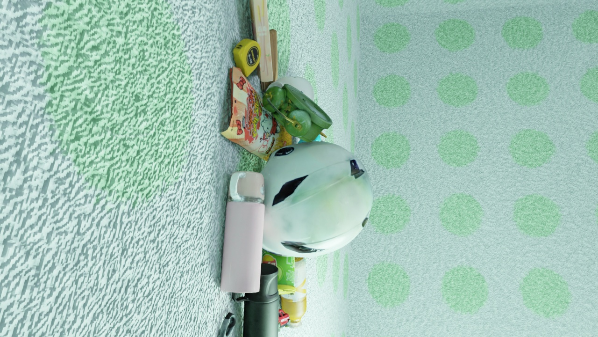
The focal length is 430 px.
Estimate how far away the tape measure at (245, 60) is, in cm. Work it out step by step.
Opposite edges: (246, 38), (246, 77)
True size across the view ≈ 6.9 cm
Size in pixels = 77 - 38 = 39 px
Depth = focal length · true size / size in pixels = 430 · 6.9 / 39 = 76.1 cm
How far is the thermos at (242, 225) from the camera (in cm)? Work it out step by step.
Opposite edges: (247, 171), (239, 293)
True size across the view ≈ 20.3 cm
Size in pixels = √((247 - 239)² + (293 - 171)²) = 122 px
Depth = focal length · true size / size in pixels = 430 · 20.3 / 122 = 71.5 cm
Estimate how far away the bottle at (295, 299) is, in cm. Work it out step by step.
Opposite edges: (295, 257), (295, 327)
True size across the view ≈ 17.5 cm
Size in pixels = 327 - 257 = 70 px
Depth = focal length · true size / size in pixels = 430 · 17.5 / 70 = 107.5 cm
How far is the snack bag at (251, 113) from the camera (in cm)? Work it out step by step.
Opposite edges: (230, 68), (288, 145)
True size across the view ≈ 18.1 cm
Size in pixels = √((288 - 230)² + (145 - 68)²) = 96 px
Depth = focal length · true size / size in pixels = 430 · 18.1 / 96 = 81.1 cm
